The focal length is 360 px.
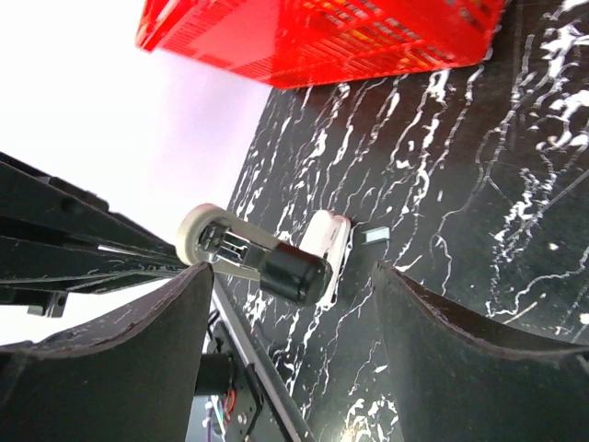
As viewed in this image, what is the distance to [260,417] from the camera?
18.87 inches

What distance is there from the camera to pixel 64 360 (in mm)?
52

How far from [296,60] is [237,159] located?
1.112 feet

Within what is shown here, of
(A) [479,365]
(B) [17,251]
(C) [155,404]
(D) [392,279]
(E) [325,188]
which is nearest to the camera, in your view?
(A) [479,365]

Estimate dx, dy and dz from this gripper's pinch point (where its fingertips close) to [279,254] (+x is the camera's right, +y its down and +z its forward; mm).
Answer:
(-7, -5, 25)

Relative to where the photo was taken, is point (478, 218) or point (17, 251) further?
point (478, 218)

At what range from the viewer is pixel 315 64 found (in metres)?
0.426

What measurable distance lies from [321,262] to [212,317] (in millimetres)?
542

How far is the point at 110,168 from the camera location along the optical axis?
25.67 inches

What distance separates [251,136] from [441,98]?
0.437 m

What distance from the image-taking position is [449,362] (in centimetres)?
7.6

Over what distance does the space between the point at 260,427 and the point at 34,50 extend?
642mm

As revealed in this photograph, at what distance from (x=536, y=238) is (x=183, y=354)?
0.249m

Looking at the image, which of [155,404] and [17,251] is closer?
[155,404]

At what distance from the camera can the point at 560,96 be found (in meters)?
0.257

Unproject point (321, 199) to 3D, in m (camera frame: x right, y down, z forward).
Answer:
(0.031, -0.033, 0.474)

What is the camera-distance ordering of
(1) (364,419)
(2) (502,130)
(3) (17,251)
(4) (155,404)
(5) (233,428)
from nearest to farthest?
(4) (155,404), (3) (17,251), (2) (502,130), (1) (364,419), (5) (233,428)

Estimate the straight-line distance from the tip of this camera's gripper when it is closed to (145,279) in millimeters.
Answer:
113

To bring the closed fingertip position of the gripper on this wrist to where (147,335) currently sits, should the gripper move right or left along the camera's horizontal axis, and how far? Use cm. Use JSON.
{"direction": "left", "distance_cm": 3.3}

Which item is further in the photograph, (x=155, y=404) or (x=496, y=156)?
(x=496, y=156)

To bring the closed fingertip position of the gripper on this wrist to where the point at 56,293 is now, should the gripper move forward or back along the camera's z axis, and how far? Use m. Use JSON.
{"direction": "forward", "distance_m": 0.060}

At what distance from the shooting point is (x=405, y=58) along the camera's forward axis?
13.15 inches

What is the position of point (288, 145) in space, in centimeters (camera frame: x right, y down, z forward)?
(-1.5, -12.6, 57.8)

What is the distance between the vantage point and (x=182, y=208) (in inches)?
29.13

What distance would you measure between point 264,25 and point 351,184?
0.193 meters

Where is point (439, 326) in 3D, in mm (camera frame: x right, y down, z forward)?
(32, 23, 82)

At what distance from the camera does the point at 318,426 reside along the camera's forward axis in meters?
0.389
